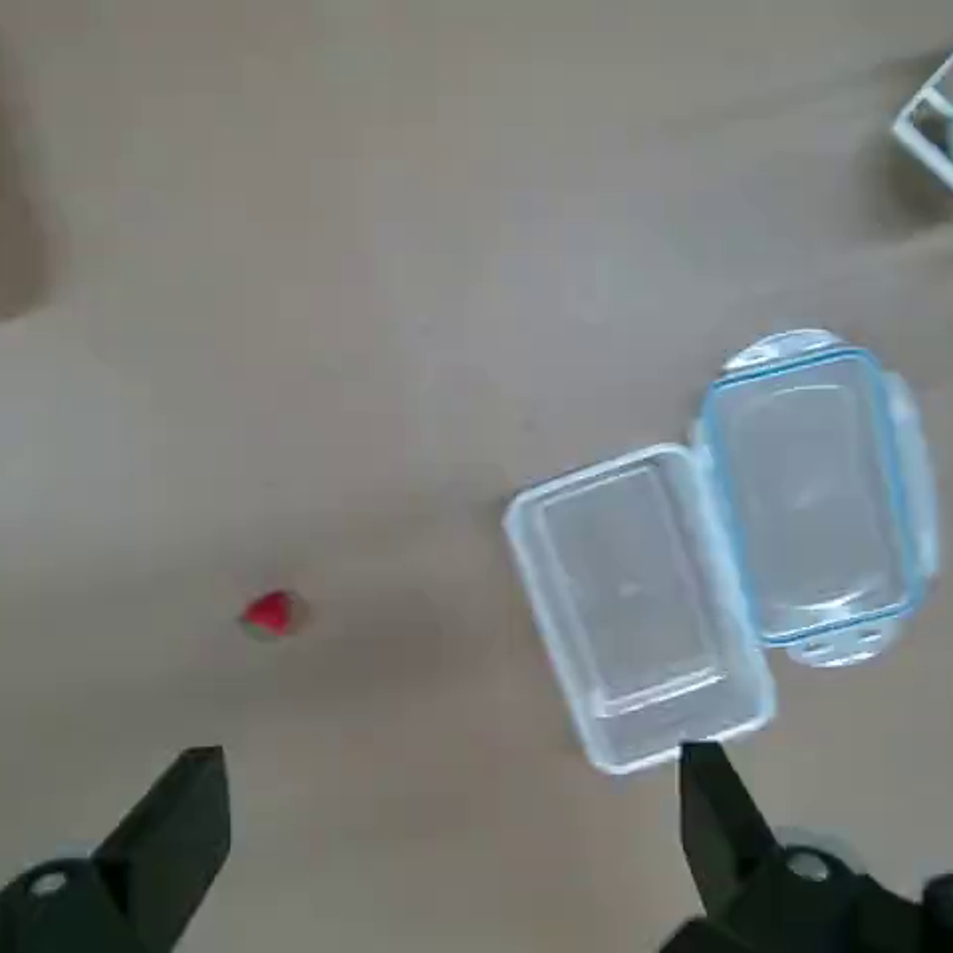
Question: The gripper must shift which way to line up with the strawberry located at [271, 616], left or right?
Answer: Left.

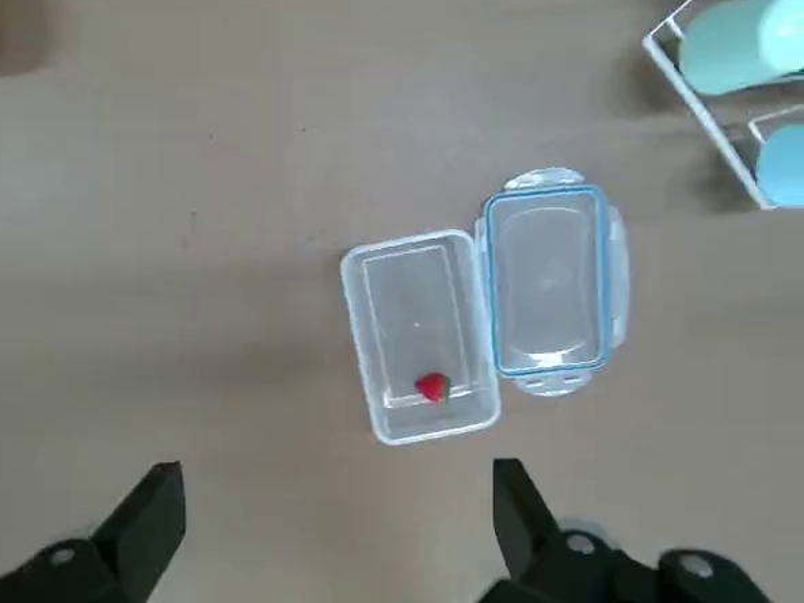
Question: The gripper must shift which way to line up with the strawberry located at [435, 388], left or right?
Answer: Right.

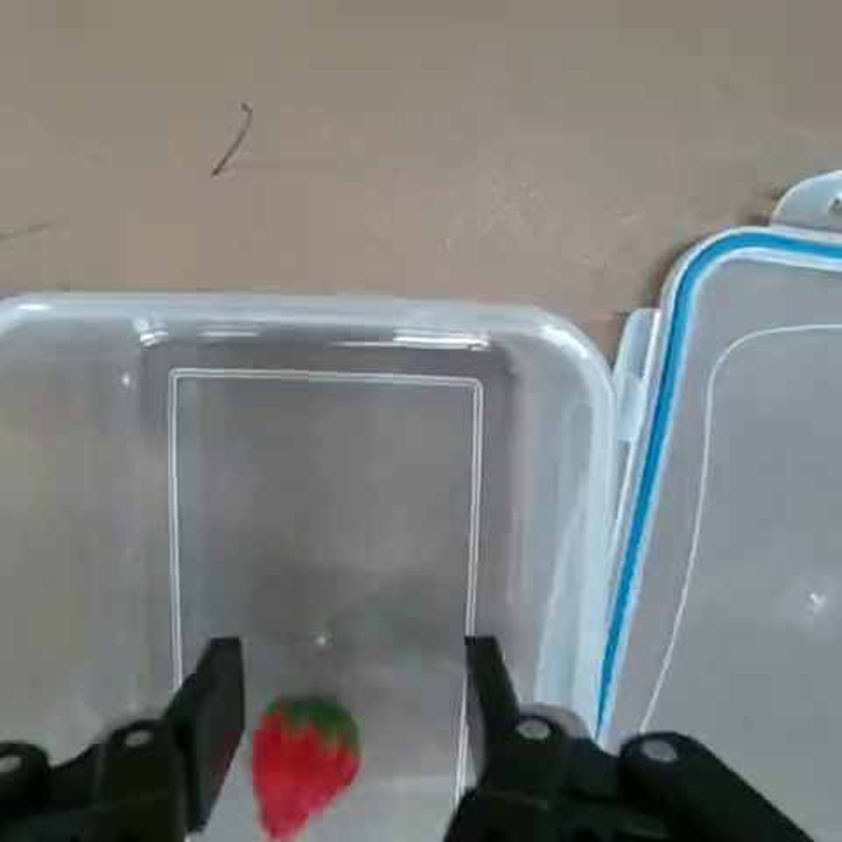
Question: The gripper must shift which way to line up with the strawberry located at [302, 765], left or right?
Answer: Left.

